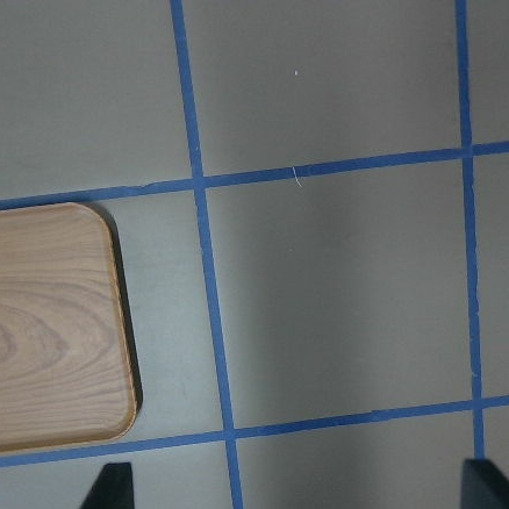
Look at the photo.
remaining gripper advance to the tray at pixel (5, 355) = 33.4 cm
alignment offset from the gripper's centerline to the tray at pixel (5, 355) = 24.1 cm to the left, then 4.7 cm down
